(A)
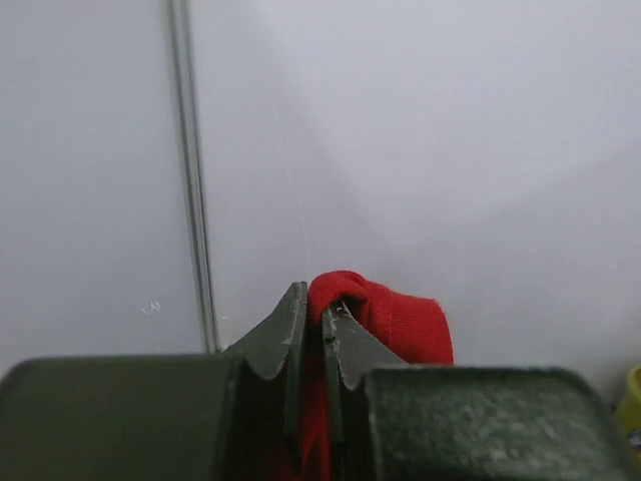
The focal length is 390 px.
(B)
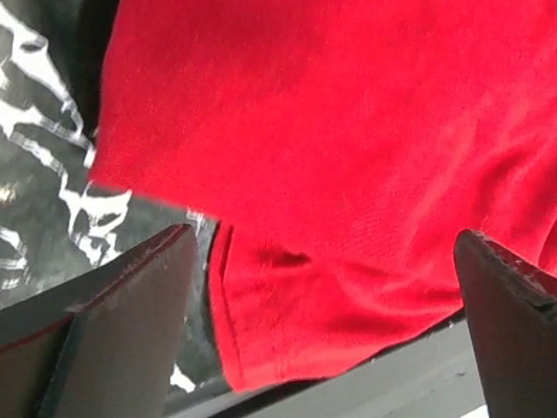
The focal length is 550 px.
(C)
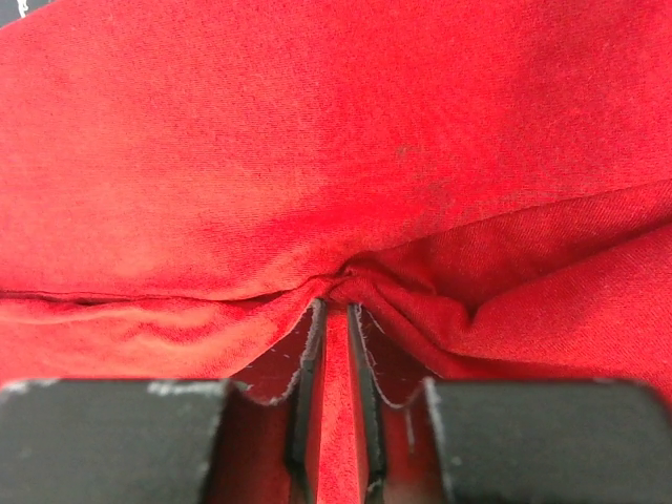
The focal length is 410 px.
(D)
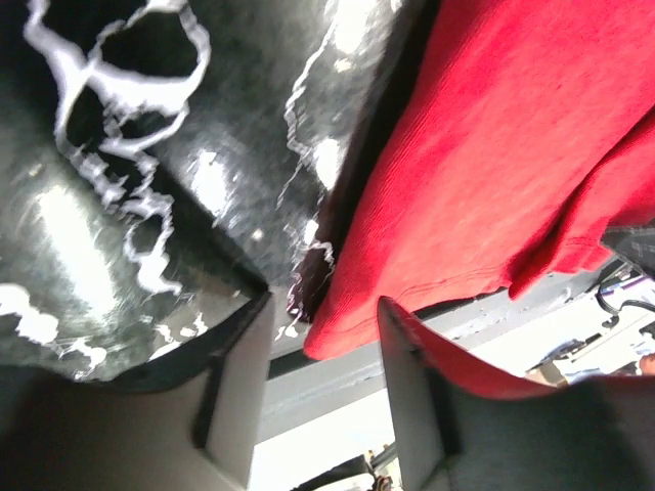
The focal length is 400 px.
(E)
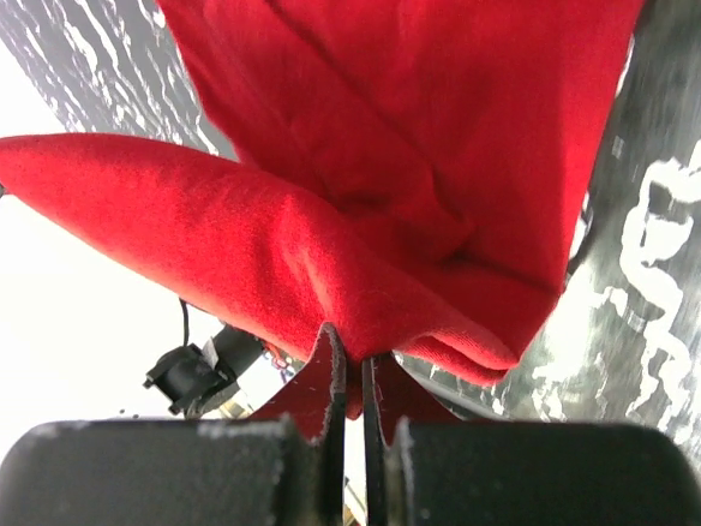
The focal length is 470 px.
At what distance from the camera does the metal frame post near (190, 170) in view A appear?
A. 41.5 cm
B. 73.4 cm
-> B.
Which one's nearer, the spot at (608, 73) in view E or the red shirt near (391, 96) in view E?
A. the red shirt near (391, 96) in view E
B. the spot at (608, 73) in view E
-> B.
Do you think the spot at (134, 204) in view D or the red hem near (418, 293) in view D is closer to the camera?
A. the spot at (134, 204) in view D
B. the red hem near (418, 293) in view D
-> A.
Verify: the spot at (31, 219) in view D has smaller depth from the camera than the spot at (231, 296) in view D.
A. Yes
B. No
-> A.
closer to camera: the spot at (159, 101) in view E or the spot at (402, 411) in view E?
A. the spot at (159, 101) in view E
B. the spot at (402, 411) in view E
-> B.
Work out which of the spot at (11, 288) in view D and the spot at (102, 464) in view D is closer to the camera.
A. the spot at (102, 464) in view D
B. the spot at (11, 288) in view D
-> A.
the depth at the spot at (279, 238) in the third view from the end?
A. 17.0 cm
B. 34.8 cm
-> A.
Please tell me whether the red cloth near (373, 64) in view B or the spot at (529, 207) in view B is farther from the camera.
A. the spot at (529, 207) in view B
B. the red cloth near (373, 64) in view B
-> A.
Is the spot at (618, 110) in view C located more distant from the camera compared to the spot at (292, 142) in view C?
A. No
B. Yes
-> A.
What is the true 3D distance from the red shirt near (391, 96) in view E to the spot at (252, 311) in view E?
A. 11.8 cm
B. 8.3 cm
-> A.
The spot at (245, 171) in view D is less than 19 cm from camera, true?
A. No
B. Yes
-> B.
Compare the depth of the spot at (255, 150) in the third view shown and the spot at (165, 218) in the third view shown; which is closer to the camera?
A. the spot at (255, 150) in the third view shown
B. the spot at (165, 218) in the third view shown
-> A.
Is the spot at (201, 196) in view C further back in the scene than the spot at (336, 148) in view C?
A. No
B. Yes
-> B.
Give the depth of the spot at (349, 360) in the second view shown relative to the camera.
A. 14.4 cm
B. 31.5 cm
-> B.
